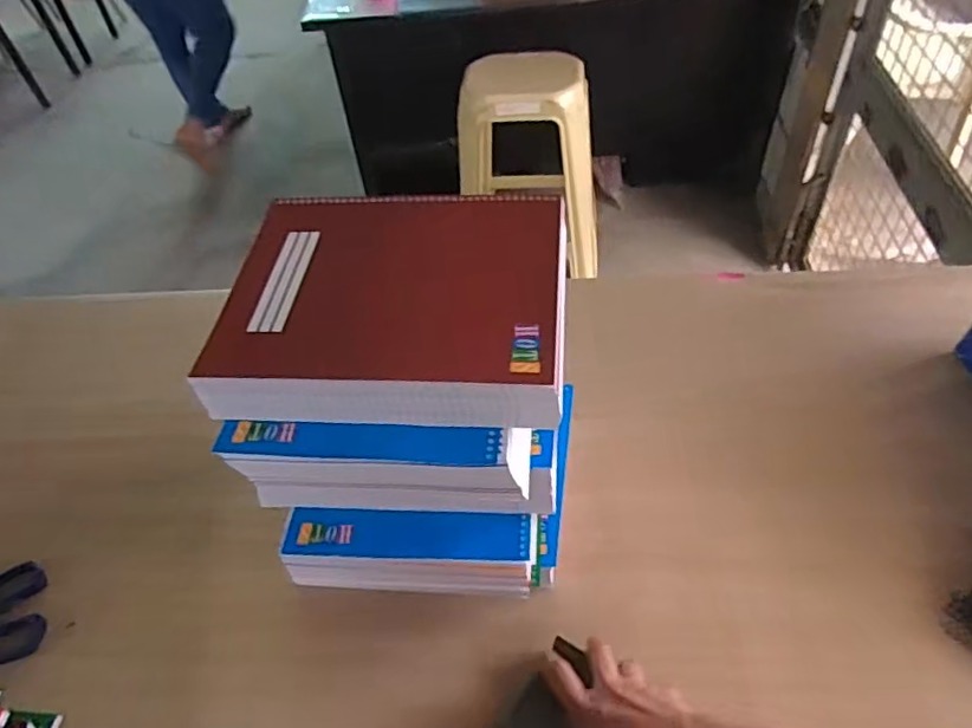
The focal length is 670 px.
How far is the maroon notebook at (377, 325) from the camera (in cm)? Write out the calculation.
Edges: (188, 374), (564, 374)
True size: about 29.1 cm
Size in pixels = 564 - 188 = 376 px
Distance from the camera = focal length * true size / size in pixels = 670 * 29.1 / 376 = 51.9 cm
